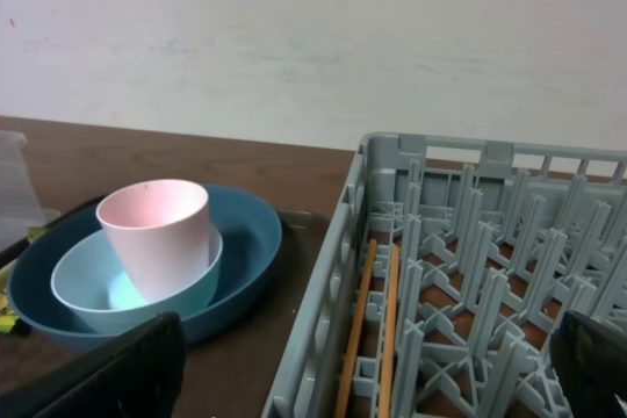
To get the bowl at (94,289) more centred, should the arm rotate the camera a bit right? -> no
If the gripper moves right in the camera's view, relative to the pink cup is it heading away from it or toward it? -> away from it
